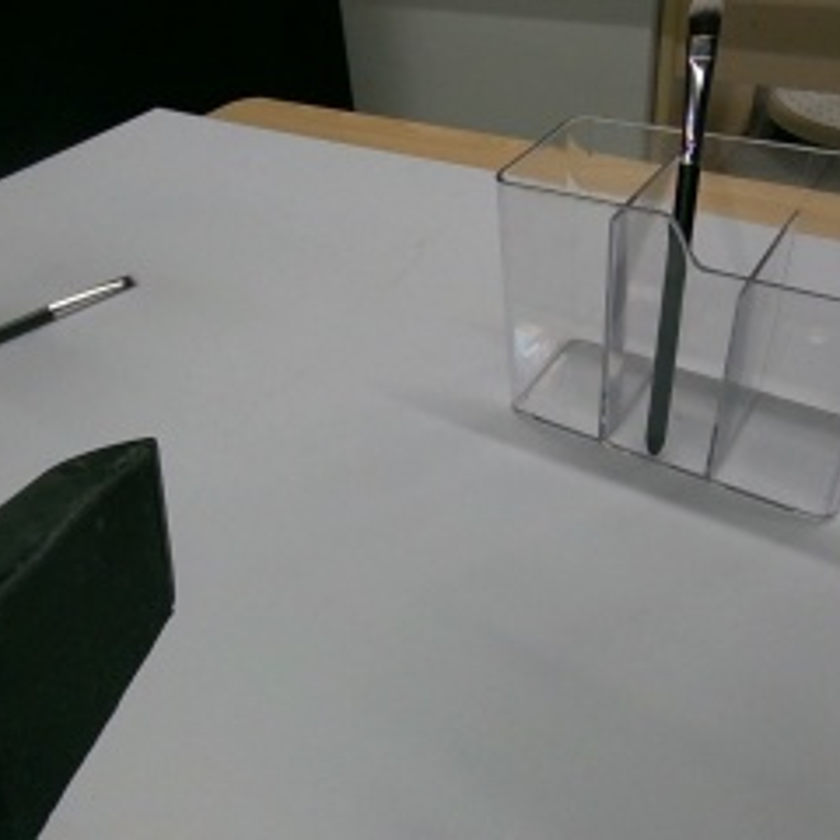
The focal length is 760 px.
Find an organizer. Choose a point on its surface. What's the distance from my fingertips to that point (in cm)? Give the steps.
Where the fingertips would meet: at (503, 464), depth ≈ 11.2 cm
Organizer: at (817, 229), depth ≈ 25.6 cm
Forward = object depth − fingertip depth = 25.6 − 11.2 = 14.4 cm
Right of the fingertips ≈ 11.7 cm
Down from the fingertips ≈ -7.1 cm
Straight-line distance = √(forward² + right² + down²) = √(14.4² + 11.7² + (-7.1)²) = 19.9 cm
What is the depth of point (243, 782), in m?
0.209
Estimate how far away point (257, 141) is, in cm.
57.4
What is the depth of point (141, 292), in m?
0.420
